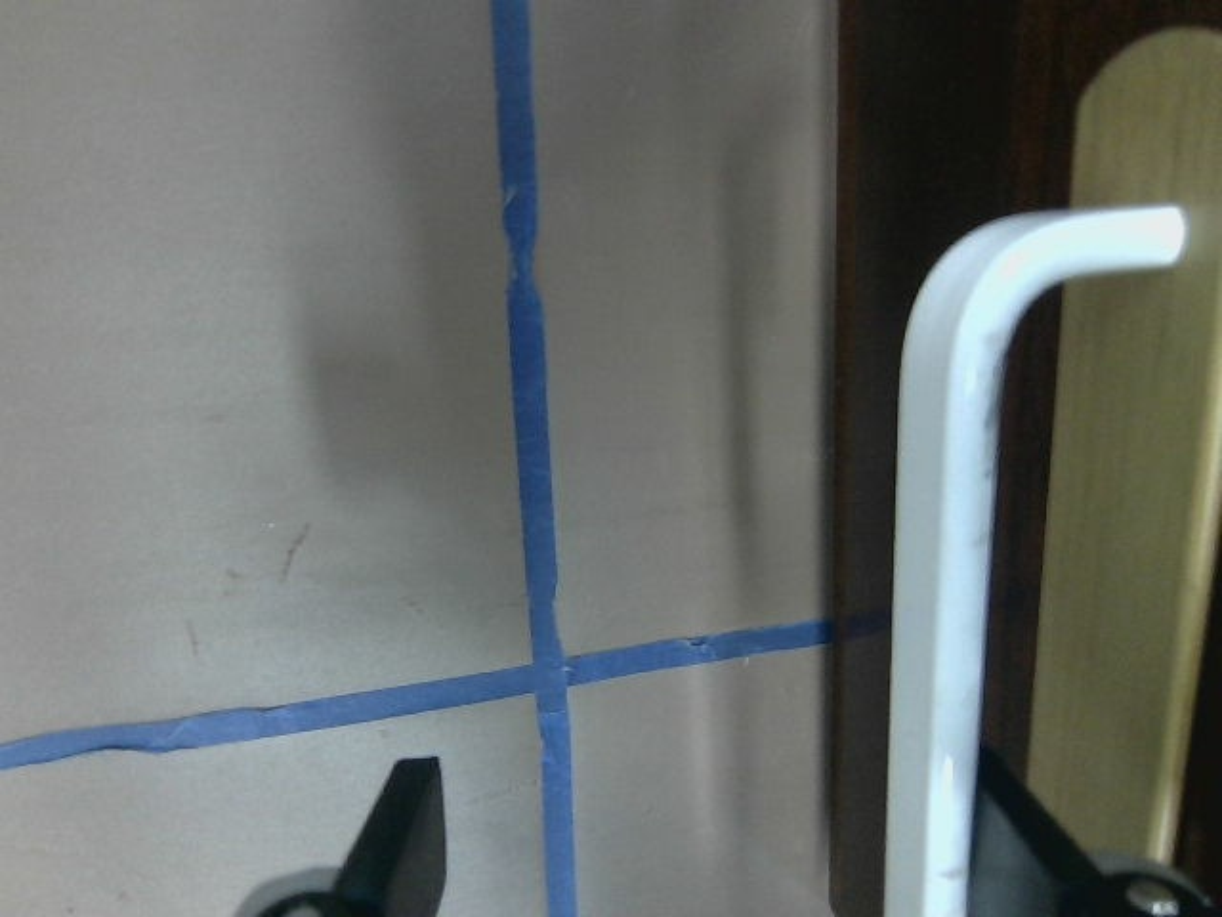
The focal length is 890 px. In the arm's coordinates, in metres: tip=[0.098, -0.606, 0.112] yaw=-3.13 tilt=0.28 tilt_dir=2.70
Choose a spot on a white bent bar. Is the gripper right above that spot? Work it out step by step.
White bent bar: pixel (974, 300)
Going straight down, the gripper lands at: (561, 562)
Offset right in the image ≈ 0.043 m
Offset up in the image ≈ 0.085 m
Image right, in the arm's axes = (cos(yaw), sin(yaw)) = (cos(-3.13), sin(-3.13)) = (-1.000, -0.012)
Image up, in the arm's axes = (-sin(yaw), cos(yaw)) = (0.012, -1.000)
Move = offset right × image right + offset up × image up = 0.043 × (-1.000, -0.012) + 0.085 × (0.012, -1.000) = (-0.042, -0.086) m
Target = tip + move = (0.098, -0.606) + (-0.042, -0.086) = (0.056, -0.692) m
Length of the move = √((-0.042)² + (-0.086)²) = 0.096 m
Lined up (within 0.02 m)? 0.096 ≥ 0.02, so no
